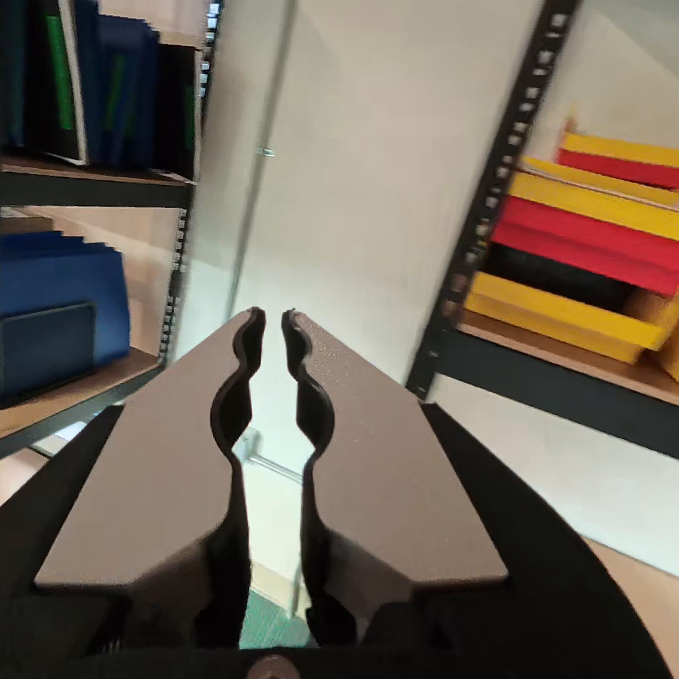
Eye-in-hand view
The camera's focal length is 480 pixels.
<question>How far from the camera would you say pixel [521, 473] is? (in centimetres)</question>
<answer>Close to 121.7 cm.</answer>
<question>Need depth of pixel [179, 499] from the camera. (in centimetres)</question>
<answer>7.2 cm from the camera.</answer>
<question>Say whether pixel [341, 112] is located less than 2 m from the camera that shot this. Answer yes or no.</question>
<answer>Yes</answer>
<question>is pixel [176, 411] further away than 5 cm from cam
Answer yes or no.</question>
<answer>Yes</answer>
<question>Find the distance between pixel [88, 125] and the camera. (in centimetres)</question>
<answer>It's 90.6 cm away.</answer>
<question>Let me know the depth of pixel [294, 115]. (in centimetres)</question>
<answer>It's about 116.3 cm away.</answer>
